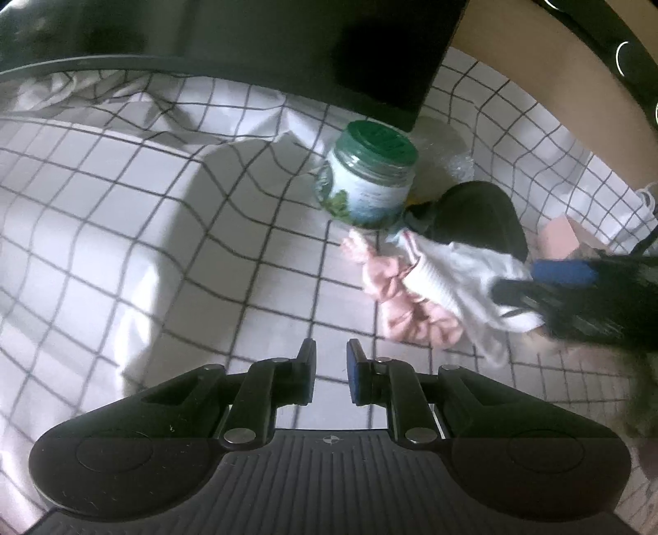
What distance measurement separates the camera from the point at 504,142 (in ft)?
1.12

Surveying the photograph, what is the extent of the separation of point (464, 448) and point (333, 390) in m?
0.14

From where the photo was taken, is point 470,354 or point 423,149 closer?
point 470,354

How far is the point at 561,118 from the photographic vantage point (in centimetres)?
31.2

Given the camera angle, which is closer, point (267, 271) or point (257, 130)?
point (267, 271)

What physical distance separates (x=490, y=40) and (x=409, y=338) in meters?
0.37

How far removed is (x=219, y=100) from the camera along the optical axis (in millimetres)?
295

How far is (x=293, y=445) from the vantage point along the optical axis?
2.24 inches

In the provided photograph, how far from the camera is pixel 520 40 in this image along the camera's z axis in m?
0.25

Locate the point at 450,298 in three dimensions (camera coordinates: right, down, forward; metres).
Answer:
(0.087, 0.019, 0.214)

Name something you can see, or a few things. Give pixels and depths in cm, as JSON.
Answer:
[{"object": "pink garment", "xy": [405, 310], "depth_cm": 22.5}, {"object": "jar", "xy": [367, 176], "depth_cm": 22.8}, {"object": "monitor", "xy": [287, 54], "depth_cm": 21.0}, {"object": "white garment", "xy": [460, 280], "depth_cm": 22.7}, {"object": "dark round pan", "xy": [481, 217], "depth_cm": 28.3}]

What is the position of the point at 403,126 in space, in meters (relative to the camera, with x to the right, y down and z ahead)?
(0.063, -0.128, 0.245)

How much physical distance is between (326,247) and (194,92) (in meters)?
0.25

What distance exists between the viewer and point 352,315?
22.4cm

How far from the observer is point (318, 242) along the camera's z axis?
0.845 ft

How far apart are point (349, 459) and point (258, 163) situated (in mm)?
263

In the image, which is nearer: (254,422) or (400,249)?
(254,422)

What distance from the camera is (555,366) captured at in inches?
9.79
